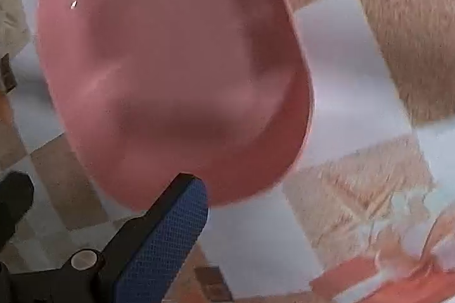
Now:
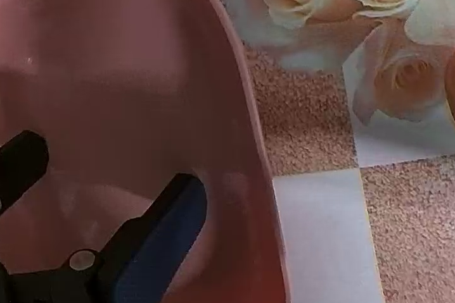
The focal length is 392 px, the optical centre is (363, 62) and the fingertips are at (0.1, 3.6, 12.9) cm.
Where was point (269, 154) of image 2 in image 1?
out of view
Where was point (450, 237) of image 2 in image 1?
[438, 29]
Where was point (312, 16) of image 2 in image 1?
out of view
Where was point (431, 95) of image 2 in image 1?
out of view
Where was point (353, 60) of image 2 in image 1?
out of view
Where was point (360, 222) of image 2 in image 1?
[364, 32]
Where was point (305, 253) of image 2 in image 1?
[329, 73]
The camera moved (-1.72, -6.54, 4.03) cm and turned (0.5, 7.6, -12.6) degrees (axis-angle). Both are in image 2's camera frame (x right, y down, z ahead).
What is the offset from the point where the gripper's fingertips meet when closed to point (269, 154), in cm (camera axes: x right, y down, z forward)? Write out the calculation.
In image 1: out of view, so can't triangulate
Depth: about 11.8 cm
Right of the camera: about -3.0 cm
Down from the camera: about 2.9 cm
Offset = (right, down, depth) - fingertips = (-3.0, 2.9, 11.8) - (0.1, 3.6, 12.9) = (-3.1, -0.7, -1.1) cm
Between the fingers? maybe
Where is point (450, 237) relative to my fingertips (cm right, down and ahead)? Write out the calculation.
In image 1: (438, 29)
Lens distortion: too large to triangulate
Depth: about 11.7 cm
Right of the camera: about 2.8 cm
Down from the camera: about 5.8 cm
Offset = (right, down, depth) - fingertips = (2.8, 5.8, 11.7) - (0.1, 3.6, 12.9) = (2.7, 2.2, -1.2) cm
Between the fingers? maybe
